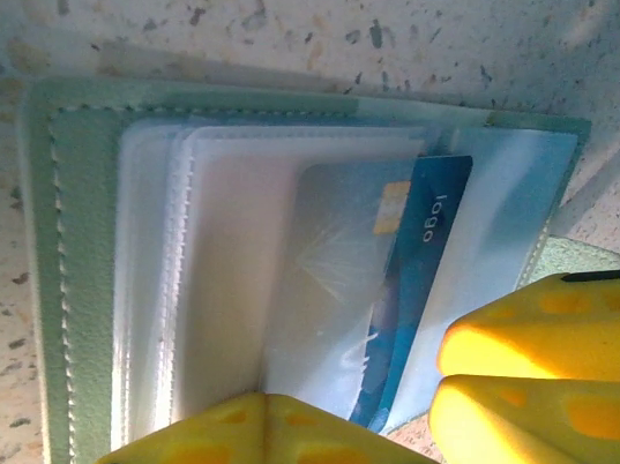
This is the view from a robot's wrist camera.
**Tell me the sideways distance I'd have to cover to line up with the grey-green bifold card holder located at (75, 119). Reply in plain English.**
The lateral move that lines the hand up with the grey-green bifold card holder located at (75, 119) is 24 mm to the left.

